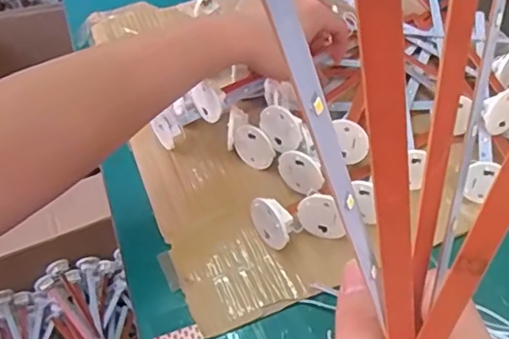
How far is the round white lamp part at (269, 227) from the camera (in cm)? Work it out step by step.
Opposite edges: (273, 199), (273, 249)
Physical size ≈ 3.6 cm
Size in the image = 249 − 199 = 50 px
Focal length ≈ 570 px
Depth = focal length × physical size / size in the image = 570 × 3.6 / 50 = 41.0 cm
